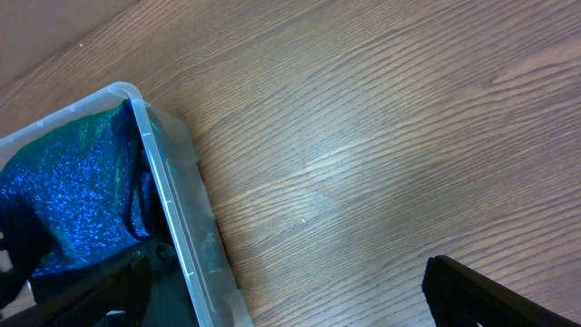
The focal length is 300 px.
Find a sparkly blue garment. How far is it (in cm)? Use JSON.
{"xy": [75, 177], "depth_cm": 33.4}
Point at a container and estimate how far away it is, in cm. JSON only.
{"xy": [221, 309], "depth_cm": 35.4}
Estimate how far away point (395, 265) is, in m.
0.393
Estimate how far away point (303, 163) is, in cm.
42.7
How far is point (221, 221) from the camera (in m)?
0.449
